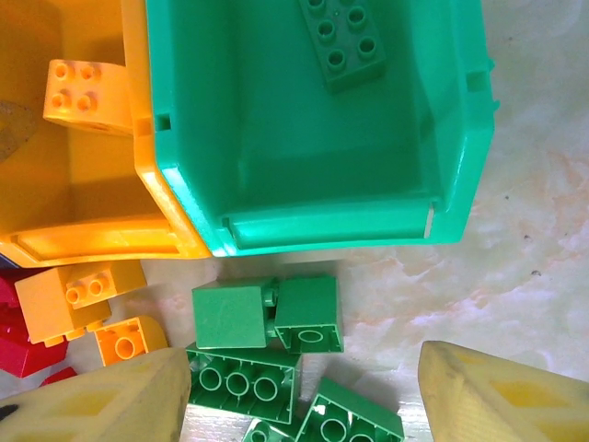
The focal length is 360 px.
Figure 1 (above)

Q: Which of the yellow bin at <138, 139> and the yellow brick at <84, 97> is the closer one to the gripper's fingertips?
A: yellow bin
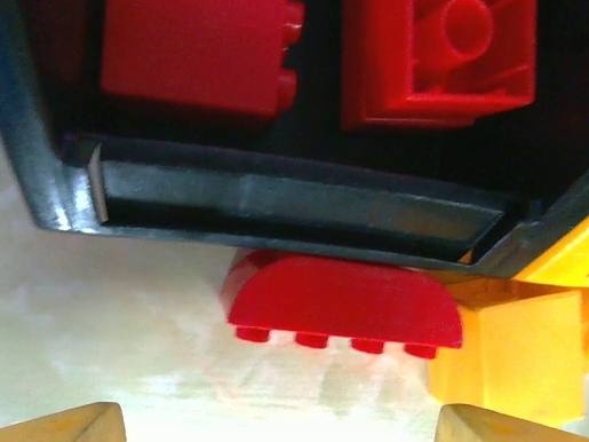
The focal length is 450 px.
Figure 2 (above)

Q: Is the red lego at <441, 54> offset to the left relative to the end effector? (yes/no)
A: No
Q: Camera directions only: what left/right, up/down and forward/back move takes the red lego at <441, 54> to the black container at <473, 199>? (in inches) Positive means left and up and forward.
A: [-0.4, -1.2, 0.2]
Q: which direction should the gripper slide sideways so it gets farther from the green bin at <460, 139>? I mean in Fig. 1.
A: left
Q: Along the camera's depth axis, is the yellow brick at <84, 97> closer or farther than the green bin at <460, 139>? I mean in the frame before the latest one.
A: farther
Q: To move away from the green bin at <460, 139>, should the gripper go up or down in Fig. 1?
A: down
